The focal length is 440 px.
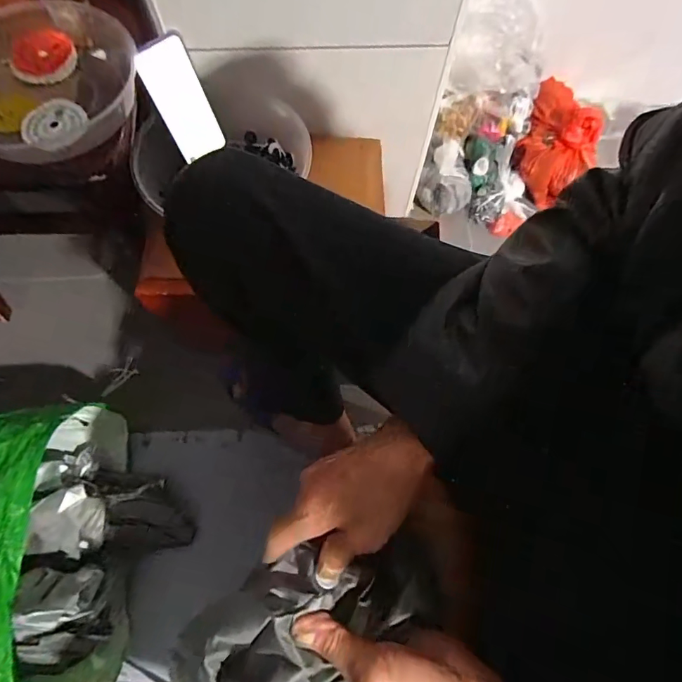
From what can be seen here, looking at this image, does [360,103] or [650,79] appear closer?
[360,103]

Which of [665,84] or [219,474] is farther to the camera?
[665,84]

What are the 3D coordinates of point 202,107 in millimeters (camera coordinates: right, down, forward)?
(-197, -334, 625)

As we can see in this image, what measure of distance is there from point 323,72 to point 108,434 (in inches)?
26.12

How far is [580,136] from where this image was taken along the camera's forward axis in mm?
884

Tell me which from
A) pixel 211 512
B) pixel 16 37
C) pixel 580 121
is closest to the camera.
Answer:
pixel 16 37

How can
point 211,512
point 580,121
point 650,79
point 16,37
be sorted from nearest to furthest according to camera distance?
point 16,37, point 211,512, point 580,121, point 650,79

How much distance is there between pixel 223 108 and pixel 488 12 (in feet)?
1.835

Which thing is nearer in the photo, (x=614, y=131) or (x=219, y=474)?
(x=219, y=474)

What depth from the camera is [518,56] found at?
2.899 feet

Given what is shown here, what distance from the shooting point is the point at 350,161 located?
2.435ft

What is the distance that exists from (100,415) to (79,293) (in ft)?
1.131

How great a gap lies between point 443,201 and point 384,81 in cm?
33.2

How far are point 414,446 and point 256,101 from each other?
564 mm

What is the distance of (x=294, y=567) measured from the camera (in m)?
0.353

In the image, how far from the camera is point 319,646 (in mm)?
314

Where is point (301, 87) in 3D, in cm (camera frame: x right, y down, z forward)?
(-5.7, -36.9, 63.7)

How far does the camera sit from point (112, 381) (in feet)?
2.713

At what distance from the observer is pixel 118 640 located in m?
0.677

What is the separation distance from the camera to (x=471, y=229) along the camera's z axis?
3.132 ft

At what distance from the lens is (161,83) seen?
57.2cm

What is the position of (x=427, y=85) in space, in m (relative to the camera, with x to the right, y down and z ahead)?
(0.127, -0.378, 0.648)

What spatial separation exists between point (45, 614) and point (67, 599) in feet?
0.087
